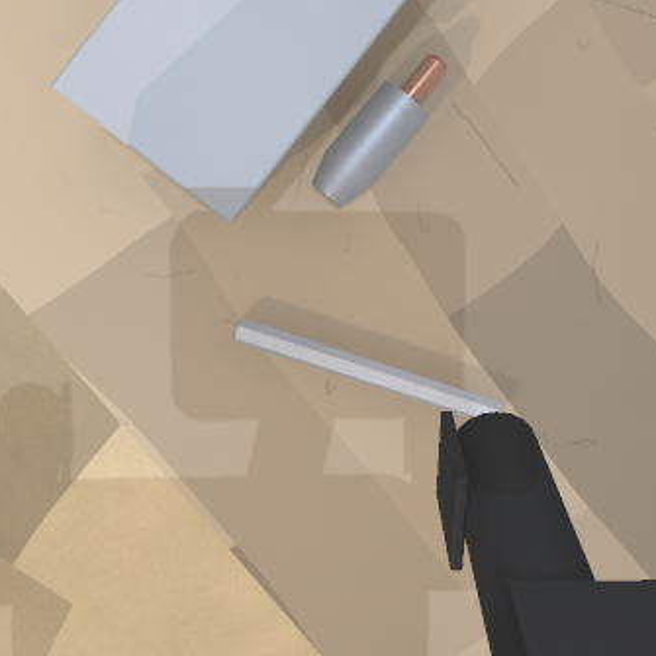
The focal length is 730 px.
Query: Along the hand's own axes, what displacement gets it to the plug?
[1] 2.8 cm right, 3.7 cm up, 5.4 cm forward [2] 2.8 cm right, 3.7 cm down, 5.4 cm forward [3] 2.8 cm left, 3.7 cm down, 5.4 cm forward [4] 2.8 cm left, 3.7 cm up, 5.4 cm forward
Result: [1] 2.8 cm right, 3.7 cm up, 5.4 cm forward
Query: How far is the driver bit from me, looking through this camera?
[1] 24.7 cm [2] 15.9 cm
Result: [2] 15.9 cm
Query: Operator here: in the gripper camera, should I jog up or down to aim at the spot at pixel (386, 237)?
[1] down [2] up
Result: [2] up
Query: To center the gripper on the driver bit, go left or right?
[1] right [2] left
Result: [1] right
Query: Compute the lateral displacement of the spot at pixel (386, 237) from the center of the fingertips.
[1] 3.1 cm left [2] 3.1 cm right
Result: [2] 3.1 cm right
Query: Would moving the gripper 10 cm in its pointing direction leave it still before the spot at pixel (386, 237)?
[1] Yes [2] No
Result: [2] No
